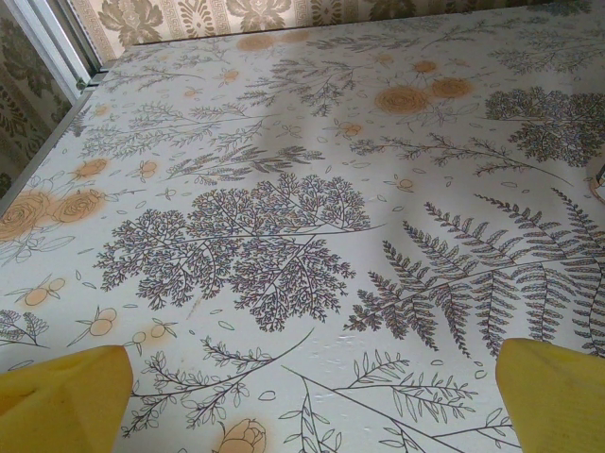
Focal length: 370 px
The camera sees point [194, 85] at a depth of 0.332 m.
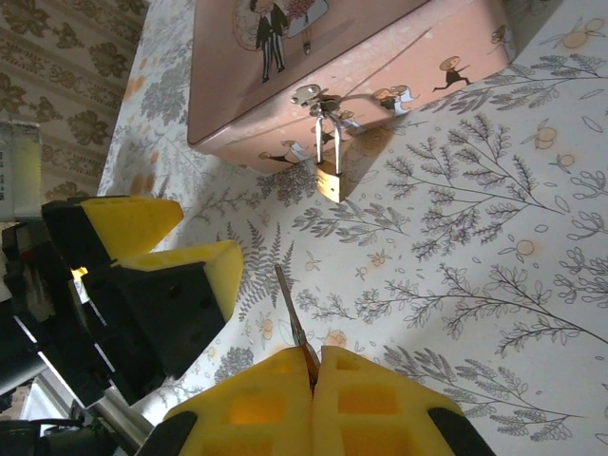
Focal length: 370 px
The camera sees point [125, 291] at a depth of 0.145 m.
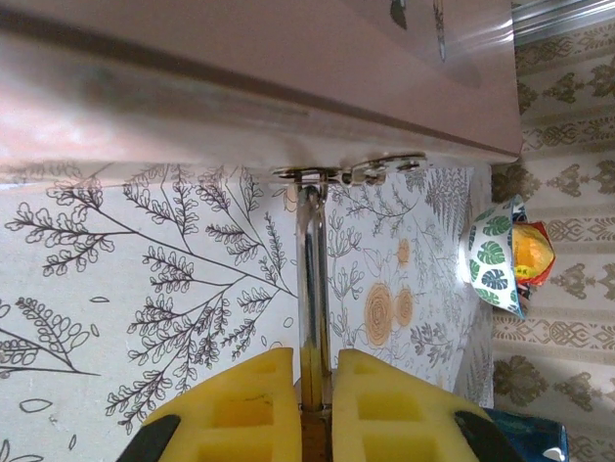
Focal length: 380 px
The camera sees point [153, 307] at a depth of 0.116 m.
